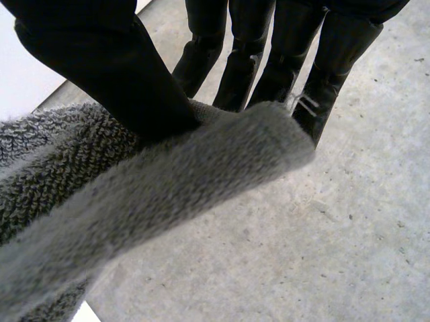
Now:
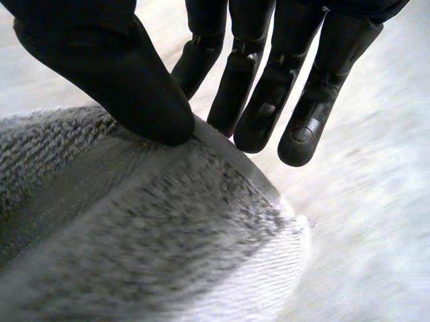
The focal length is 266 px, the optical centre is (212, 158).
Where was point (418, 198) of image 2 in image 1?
out of view
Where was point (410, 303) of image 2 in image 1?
out of view
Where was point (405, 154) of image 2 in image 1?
out of view
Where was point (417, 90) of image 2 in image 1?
out of view
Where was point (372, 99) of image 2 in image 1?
out of view
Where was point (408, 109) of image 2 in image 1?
out of view
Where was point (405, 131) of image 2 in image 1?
out of view
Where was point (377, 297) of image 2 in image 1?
out of view
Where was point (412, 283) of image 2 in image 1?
out of view
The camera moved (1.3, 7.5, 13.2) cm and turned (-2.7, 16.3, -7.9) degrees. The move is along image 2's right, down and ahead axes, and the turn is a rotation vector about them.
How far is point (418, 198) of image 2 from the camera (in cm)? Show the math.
Match in image 1: out of view, so can't triangulate
Estimated depth ≈ 61.1 cm
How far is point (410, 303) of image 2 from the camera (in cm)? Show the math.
Match in image 1: out of view, so can't triangulate
Estimated depth ≈ 55.0 cm
